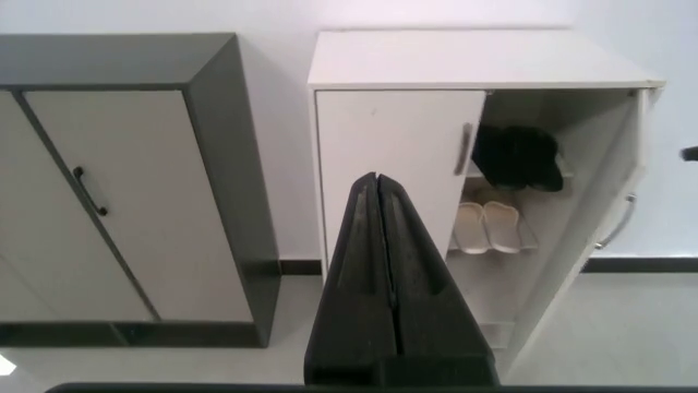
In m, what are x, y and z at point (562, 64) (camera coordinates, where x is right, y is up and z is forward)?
(0.308, 0.193, 0.515)

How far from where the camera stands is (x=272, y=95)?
74.6 cm

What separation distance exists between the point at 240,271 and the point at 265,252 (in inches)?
6.98

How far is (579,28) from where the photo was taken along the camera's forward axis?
67.2 centimetres

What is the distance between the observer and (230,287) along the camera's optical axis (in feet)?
2.446

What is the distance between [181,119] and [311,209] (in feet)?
1.552

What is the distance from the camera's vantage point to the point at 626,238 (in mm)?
1030

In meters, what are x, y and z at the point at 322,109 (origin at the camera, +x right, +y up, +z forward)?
(-0.031, 0.122, 0.490)

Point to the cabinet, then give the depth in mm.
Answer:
[458,60], 528 mm

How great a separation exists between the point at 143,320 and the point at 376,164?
2.200 ft

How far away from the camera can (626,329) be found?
946 millimetres

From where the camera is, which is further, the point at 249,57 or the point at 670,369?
the point at 670,369

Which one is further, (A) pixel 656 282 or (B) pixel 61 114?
(A) pixel 656 282

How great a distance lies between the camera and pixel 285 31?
0.667 meters

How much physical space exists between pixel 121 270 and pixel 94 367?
367mm

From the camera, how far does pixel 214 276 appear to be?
0.725 metres

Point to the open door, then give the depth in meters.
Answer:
[596,228], 0.580 meters

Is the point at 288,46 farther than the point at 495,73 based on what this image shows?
Yes

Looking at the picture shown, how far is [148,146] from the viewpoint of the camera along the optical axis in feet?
1.747
